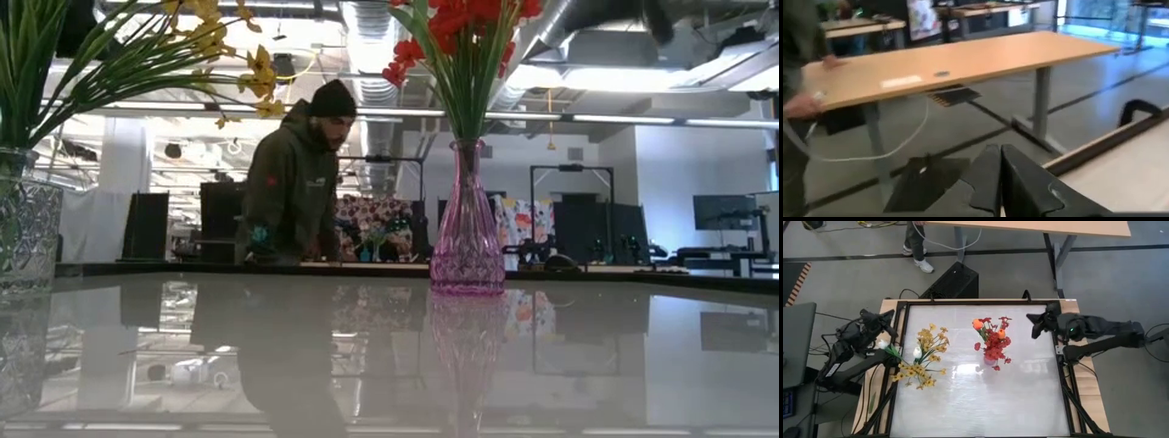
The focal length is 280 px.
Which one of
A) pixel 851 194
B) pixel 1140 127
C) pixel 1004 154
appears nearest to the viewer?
pixel 1004 154

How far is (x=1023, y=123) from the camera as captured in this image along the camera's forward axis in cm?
227.5

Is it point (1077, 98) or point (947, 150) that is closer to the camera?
point (947, 150)

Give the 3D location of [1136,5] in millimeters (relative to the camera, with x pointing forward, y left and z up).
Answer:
(3495, -2044, 1316)

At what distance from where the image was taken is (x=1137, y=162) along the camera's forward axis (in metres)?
0.576

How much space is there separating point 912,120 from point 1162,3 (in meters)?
3.245

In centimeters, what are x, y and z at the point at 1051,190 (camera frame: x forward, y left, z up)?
(6.8, -1.9, -2.0)

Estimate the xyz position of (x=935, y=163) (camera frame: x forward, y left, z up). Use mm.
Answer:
(1039, 155, -207)

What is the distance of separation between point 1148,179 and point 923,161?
0.752 metres

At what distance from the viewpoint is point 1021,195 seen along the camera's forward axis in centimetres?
7.3

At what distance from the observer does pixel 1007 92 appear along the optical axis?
2.919 m

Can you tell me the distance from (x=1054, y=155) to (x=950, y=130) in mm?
841

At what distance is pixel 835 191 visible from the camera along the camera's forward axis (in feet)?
5.583

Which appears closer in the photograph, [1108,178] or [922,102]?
[1108,178]

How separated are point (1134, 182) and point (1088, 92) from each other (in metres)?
2.435

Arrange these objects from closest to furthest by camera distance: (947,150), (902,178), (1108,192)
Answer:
(1108,192), (902,178), (947,150)

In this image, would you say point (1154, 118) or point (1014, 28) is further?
point (1014, 28)

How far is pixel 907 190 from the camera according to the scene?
0.903 meters

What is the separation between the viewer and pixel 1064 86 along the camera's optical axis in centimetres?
298.1

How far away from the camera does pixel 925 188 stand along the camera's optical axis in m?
0.904

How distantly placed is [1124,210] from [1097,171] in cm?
9.0

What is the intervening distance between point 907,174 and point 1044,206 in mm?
981

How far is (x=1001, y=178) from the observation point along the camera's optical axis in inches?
3.29
